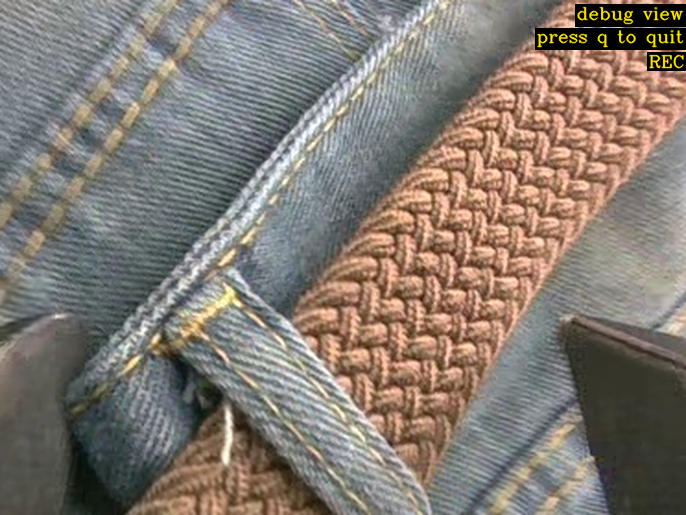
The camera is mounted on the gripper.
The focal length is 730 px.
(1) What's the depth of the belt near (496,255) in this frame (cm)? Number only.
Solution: 10.5
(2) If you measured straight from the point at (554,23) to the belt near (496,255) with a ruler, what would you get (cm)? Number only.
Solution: 4.5
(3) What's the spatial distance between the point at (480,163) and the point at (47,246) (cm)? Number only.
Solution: 6.3
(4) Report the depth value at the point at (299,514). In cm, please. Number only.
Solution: 8.7
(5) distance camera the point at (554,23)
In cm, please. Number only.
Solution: 12.5
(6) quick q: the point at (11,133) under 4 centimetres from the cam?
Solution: no
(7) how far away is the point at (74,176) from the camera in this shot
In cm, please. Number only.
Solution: 10.5
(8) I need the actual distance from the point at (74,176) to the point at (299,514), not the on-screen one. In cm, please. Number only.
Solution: 5.8
